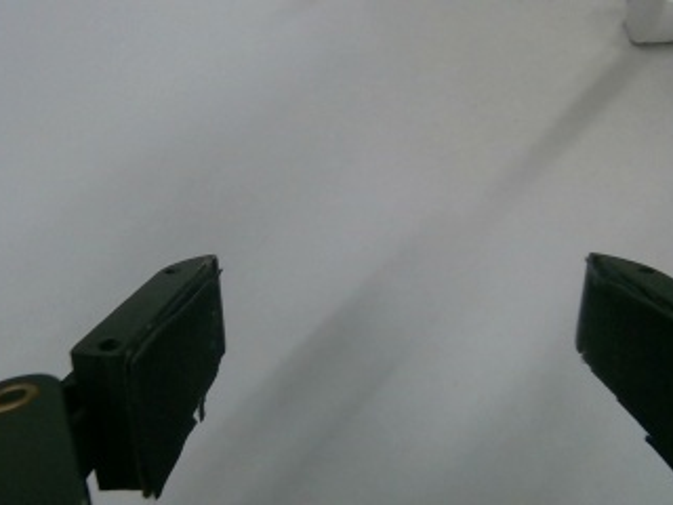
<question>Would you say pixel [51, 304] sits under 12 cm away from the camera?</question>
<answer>no</answer>
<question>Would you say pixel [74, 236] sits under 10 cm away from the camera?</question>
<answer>no</answer>
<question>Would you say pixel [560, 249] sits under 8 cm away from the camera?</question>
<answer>no</answer>
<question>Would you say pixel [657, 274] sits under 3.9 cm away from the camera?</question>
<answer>no</answer>
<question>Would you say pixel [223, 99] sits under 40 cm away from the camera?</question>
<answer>yes</answer>
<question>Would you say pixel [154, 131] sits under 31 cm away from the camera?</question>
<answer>yes</answer>
